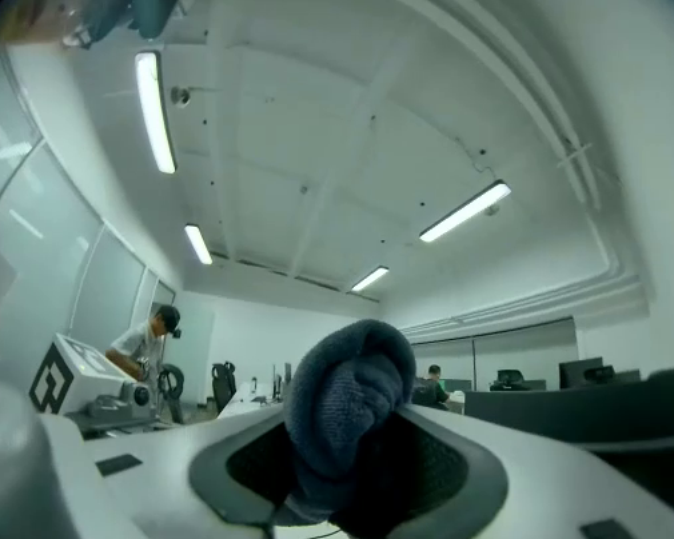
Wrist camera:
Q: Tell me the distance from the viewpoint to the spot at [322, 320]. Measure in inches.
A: Somewhere near 187.5 inches.
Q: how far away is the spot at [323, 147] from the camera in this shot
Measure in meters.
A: Roughly 2.182 meters.
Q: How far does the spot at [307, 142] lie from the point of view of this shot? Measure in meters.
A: Estimated at 2.137 meters.
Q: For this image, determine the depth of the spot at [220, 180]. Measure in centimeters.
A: Approximately 253.5 centimeters.
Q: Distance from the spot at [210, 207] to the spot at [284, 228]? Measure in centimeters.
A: They're about 137.2 centimeters apart.
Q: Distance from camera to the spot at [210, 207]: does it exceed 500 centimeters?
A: No
